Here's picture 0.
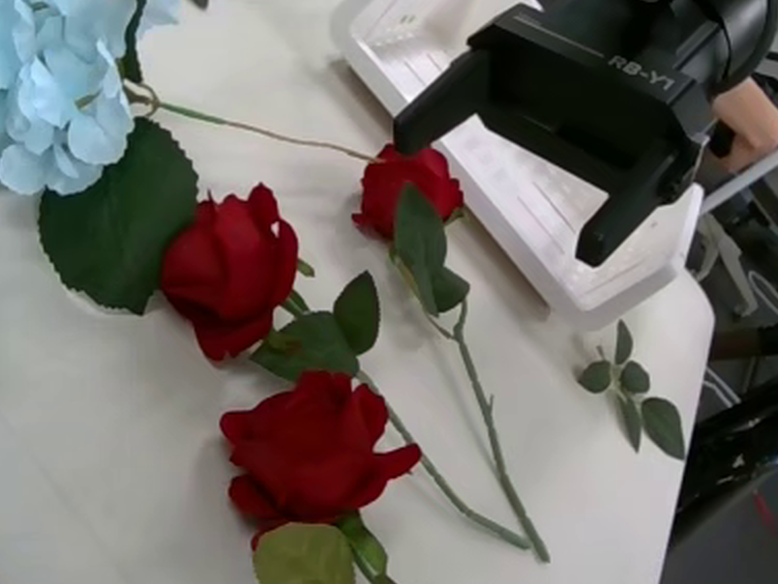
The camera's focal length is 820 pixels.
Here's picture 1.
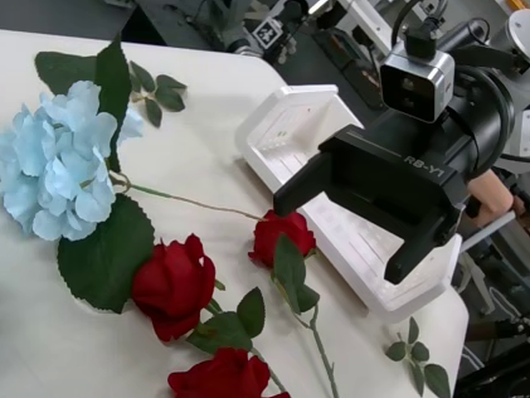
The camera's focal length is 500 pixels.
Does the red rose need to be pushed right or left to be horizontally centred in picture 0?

right

